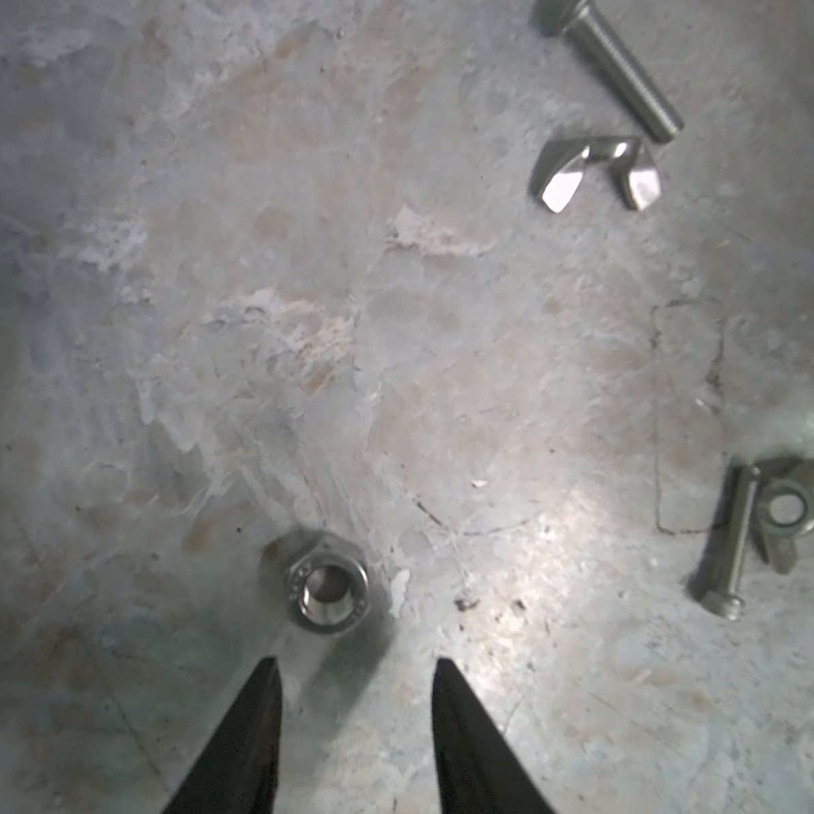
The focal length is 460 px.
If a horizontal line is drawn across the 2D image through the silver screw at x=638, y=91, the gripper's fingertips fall below it.
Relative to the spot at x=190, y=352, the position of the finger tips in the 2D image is lower.
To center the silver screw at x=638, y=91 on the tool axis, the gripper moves 65 millimetres right and 102 millimetres up.
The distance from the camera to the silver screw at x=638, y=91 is 106 millimetres.
